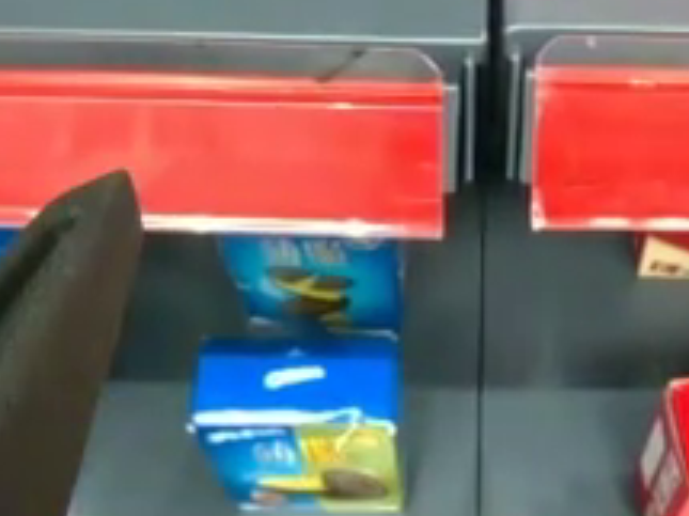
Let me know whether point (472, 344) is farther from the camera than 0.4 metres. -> yes
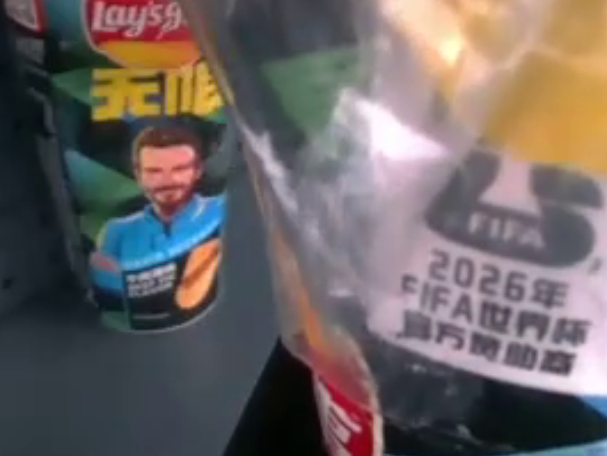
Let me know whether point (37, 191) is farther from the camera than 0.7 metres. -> no
